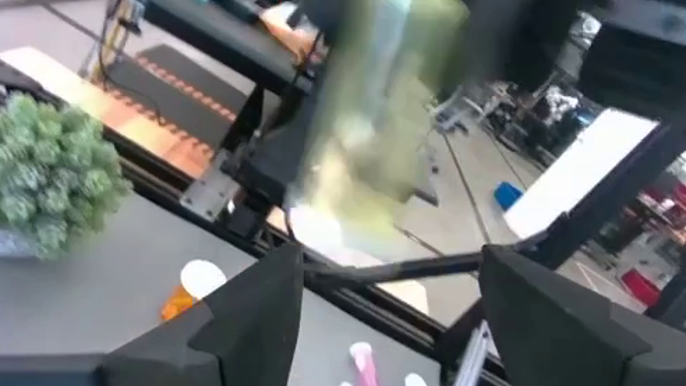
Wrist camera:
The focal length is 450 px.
To line up with the small green plant, the gripper must shift left.
The fingertips would draw even with the small green plant after a forward move of 0.24 m.
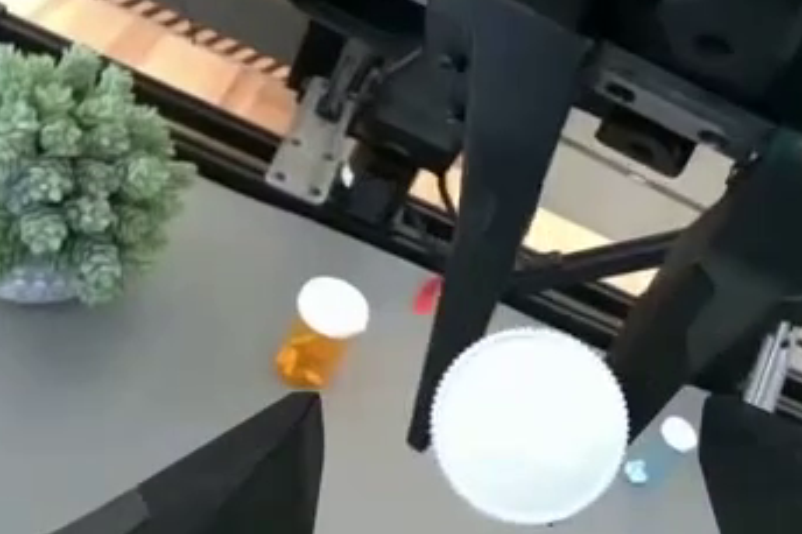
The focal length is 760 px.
To line up with the small green plant, the gripper must shift left.
The fingertips would draw even with the small green plant after a forward move of 0.26 m.
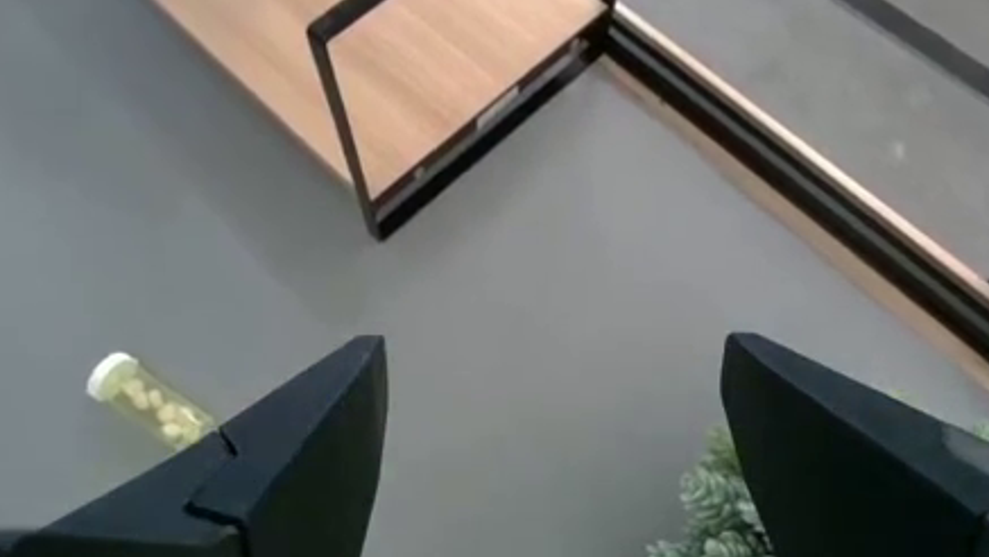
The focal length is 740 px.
To line up with the small yellowish bottle located at (127, 388), the gripper must shift left.
The fingertips would draw even with the small yellowish bottle located at (127, 388) after a forward move of 0.24 m.
